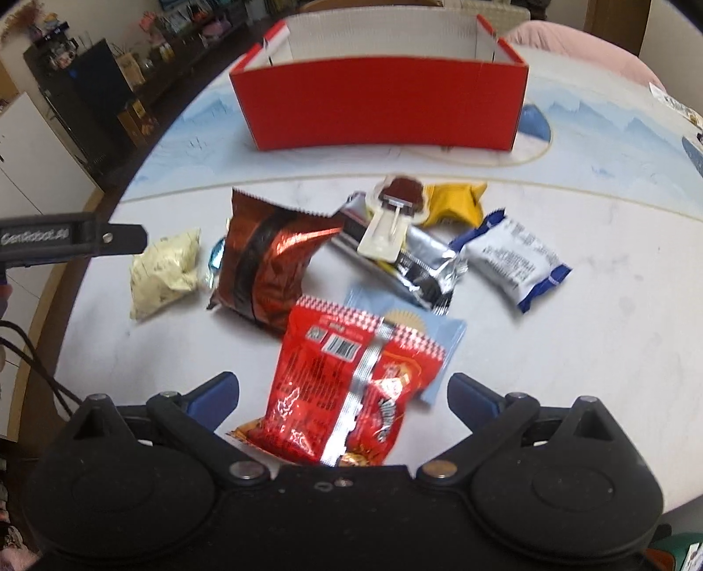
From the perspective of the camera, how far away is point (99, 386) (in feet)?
0.750

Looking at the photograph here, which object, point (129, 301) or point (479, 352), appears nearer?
point (479, 352)

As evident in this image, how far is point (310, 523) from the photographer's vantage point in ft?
0.143

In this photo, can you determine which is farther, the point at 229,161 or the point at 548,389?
the point at 229,161

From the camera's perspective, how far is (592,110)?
32.8cm

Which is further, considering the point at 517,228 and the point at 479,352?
the point at 517,228

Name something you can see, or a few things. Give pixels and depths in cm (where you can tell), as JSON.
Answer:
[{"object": "bright red snack bag", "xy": [352, 387]}, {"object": "yellow packet", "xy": [453, 202], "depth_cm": 23.7}, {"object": "silver packet", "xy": [418, 264], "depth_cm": 21.9}, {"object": "copper-red bag", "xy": [268, 259], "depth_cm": 19.1}, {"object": "white-and-blue packet", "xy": [514, 259], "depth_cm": 21.2}]

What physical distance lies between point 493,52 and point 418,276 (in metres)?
0.298

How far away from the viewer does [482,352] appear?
0.672 ft

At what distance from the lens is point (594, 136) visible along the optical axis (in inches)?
11.72

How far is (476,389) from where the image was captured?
0.344ft

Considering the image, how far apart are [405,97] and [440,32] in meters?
0.216

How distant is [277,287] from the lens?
20.4 cm

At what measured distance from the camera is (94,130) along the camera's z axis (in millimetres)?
1454

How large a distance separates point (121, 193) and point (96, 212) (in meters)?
0.219

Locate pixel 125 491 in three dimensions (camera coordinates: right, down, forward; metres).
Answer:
(-0.040, 0.035, 0.041)

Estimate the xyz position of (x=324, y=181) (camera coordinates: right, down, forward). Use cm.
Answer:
(-1.9, -11.3, 29.8)

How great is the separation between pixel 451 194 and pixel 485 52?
253 millimetres
